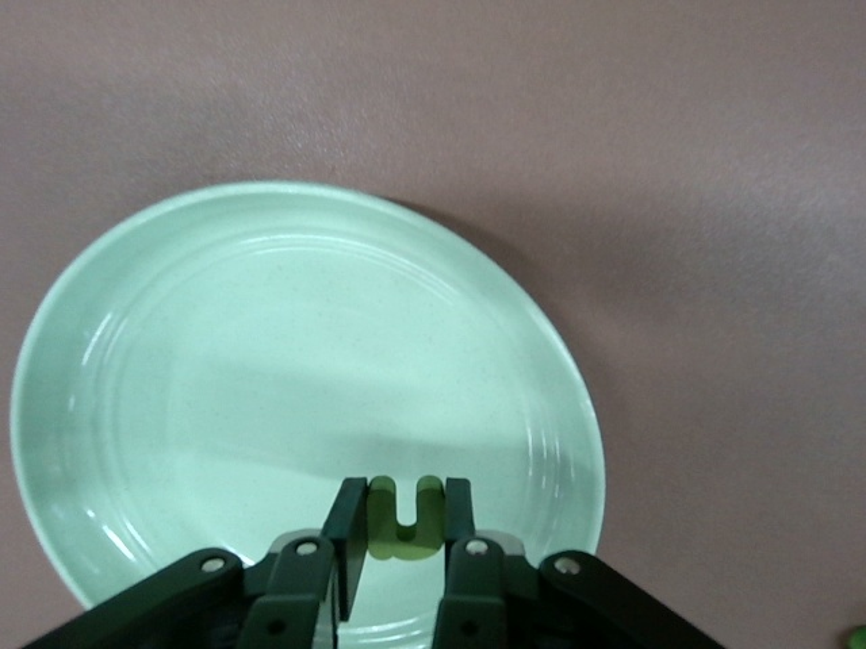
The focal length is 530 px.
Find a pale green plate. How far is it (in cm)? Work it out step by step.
Position in the image: (260, 344)
Endpoints: (13, 408), (569, 354)
Span in the image = √((569 − 13)² + (408 − 354)²) = 559 px
True span ≈ 18.1 cm
Distance = focal length × true span ÷ span in the image = 530 × 18.1 ÷ 559 = 17.2 cm
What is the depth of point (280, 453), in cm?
19.5
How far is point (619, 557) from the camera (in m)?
0.202
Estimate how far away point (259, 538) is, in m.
0.205
